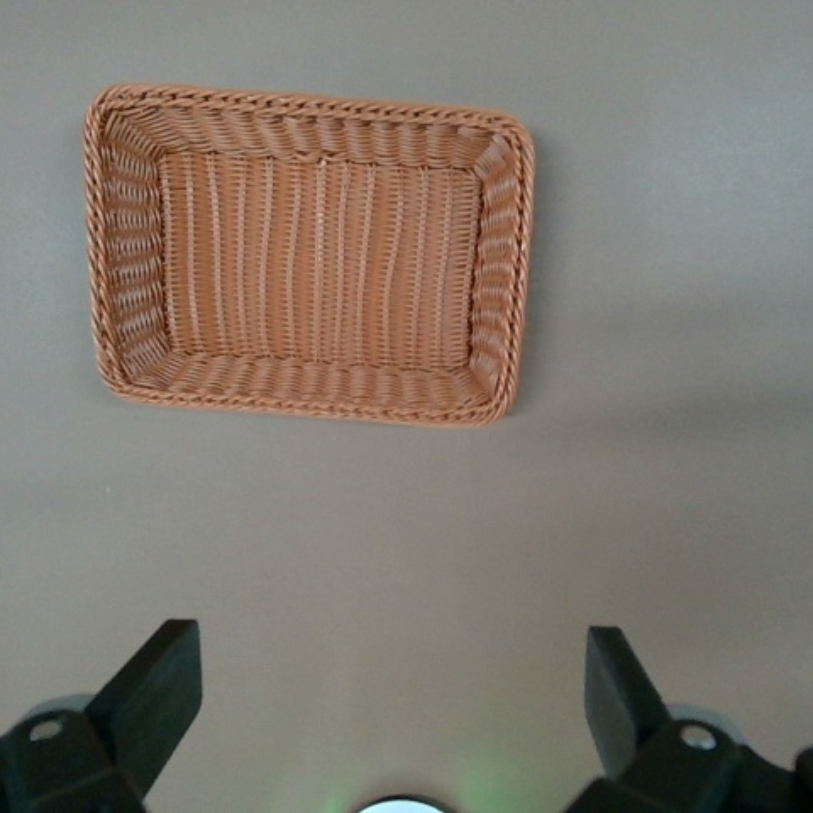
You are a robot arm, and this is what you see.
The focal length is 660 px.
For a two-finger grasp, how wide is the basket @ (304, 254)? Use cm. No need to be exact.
I'd estimate 24cm.
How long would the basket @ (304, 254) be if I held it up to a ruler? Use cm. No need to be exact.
I'd say 35cm.
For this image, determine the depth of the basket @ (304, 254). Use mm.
572mm.
